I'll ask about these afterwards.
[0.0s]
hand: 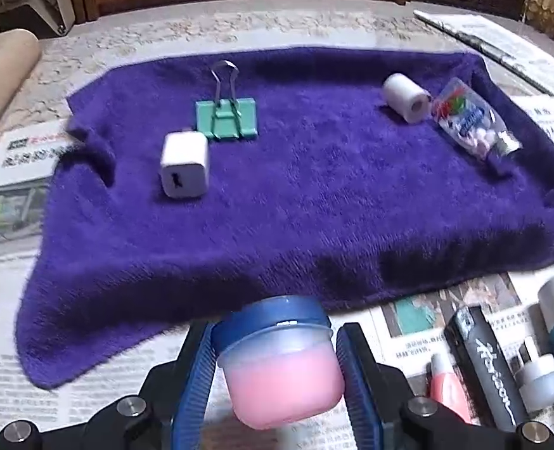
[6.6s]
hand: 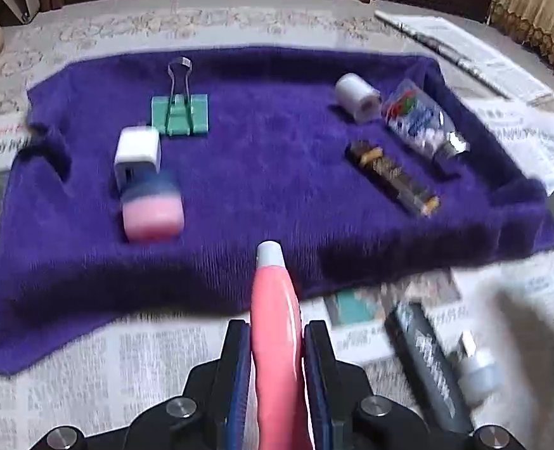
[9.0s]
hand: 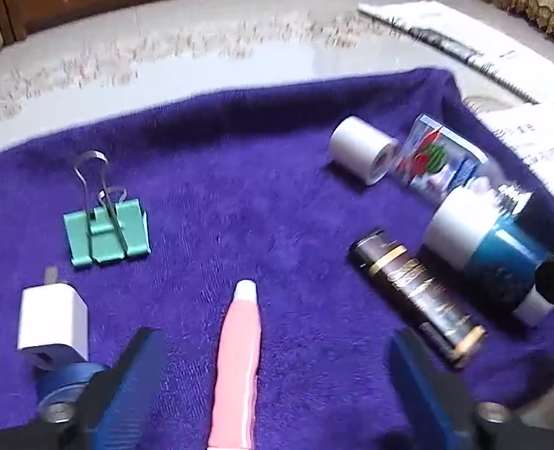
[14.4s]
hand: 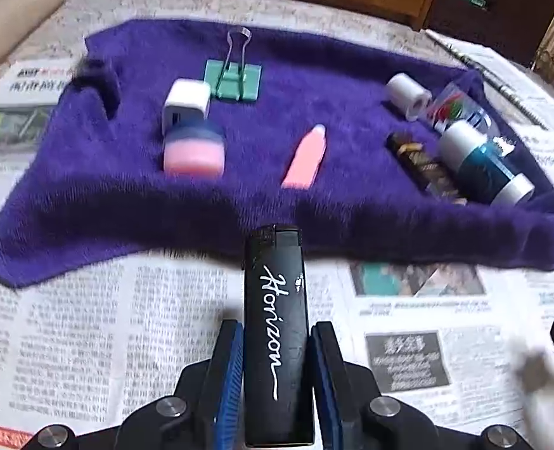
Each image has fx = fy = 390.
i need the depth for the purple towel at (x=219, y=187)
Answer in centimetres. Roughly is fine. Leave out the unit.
17
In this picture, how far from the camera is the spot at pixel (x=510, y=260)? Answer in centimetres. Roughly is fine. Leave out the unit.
22
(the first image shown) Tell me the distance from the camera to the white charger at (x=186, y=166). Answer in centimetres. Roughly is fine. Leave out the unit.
21
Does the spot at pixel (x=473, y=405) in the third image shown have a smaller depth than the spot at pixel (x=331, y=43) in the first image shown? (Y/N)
Y.
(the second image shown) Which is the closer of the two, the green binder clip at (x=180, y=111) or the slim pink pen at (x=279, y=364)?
slim pink pen
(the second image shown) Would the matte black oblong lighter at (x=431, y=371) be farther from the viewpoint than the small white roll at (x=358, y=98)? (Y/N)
N.
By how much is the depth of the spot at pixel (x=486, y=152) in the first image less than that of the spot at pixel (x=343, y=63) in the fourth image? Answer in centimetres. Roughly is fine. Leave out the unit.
8
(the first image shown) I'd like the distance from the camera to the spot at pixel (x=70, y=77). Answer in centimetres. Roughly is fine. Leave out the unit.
36
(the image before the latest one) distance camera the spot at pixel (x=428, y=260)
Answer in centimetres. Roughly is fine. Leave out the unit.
19
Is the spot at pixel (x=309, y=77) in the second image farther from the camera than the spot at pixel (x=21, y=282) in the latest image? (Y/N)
Y.
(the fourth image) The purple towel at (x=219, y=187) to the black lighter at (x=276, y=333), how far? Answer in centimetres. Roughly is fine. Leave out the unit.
7
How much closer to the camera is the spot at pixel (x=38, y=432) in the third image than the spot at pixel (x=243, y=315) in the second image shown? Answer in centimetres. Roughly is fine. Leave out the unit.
13
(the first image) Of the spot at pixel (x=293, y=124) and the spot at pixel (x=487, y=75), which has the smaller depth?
spot at pixel (x=293, y=124)
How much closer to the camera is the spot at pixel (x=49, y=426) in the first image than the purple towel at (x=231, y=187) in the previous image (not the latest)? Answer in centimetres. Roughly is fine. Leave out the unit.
8
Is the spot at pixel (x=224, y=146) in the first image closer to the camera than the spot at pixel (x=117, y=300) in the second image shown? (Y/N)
N.
